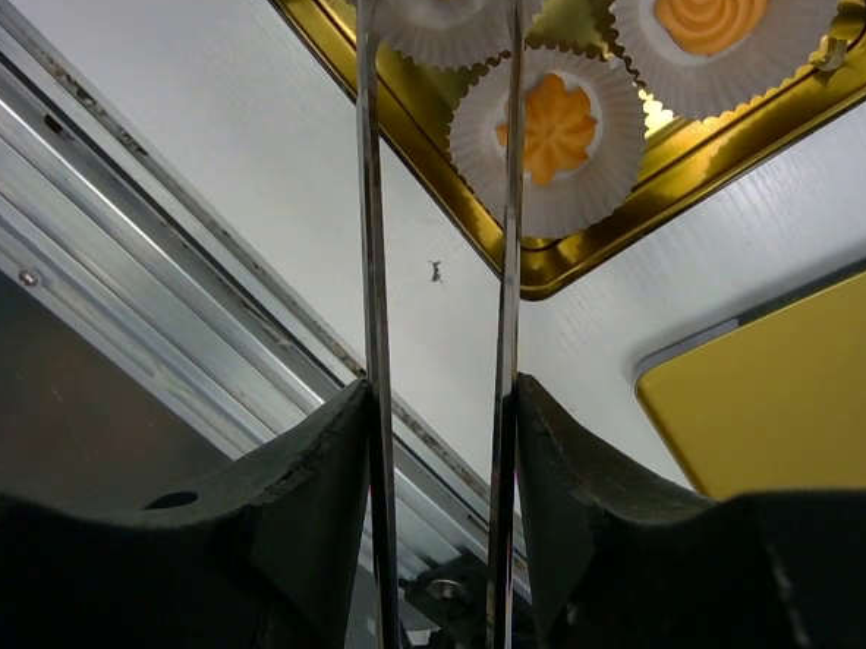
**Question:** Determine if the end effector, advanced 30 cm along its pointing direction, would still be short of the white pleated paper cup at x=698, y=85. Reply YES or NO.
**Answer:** NO.

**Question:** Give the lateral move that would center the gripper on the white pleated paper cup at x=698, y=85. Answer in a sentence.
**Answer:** It's 9.8 cm to the right.

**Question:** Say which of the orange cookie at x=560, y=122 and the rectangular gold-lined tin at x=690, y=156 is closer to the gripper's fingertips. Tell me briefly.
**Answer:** the orange cookie

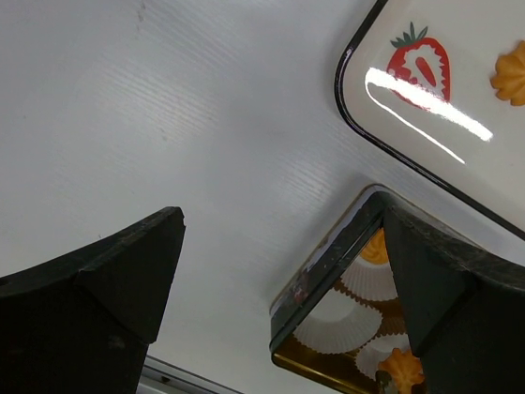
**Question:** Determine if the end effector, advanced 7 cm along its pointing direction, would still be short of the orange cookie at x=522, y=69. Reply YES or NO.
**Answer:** YES.

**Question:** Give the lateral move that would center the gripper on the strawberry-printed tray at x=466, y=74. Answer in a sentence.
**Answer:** It's 13.3 cm to the right.

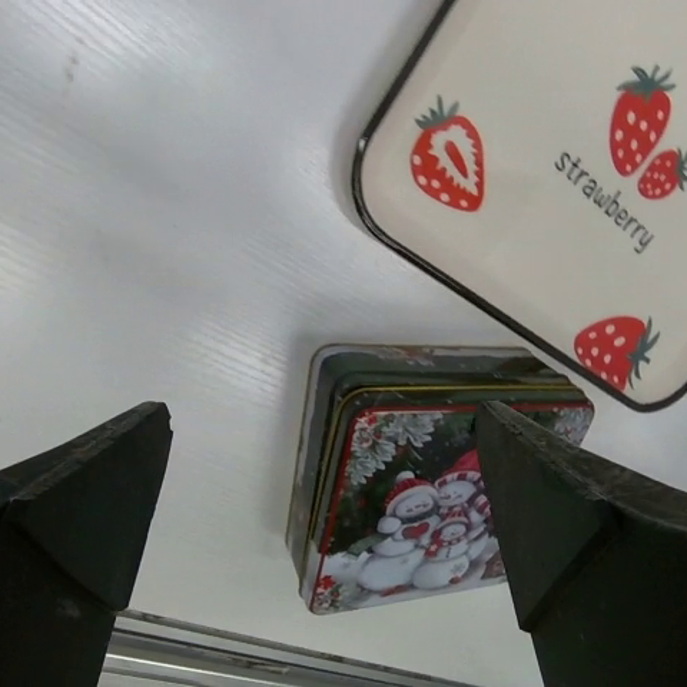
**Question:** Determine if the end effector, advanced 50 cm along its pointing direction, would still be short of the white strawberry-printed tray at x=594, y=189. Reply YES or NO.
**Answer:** NO.

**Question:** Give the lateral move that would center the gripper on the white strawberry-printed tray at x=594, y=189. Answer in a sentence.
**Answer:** It's 17.2 cm to the right.

